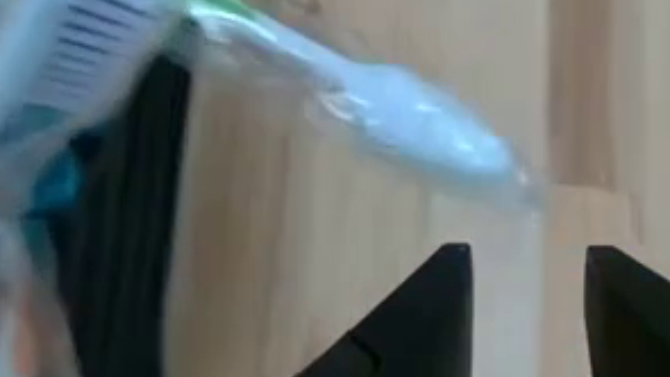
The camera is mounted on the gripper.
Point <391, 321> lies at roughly 0.079 metres from the camera.
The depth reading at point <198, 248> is 0.272 metres.
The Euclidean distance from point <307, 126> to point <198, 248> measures 0.059 metres.
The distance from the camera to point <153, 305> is 0.255 metres.
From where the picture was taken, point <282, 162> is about 0.281 metres away.
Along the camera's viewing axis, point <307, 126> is 0.284 metres out.
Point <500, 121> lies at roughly 0.287 metres from the camera.
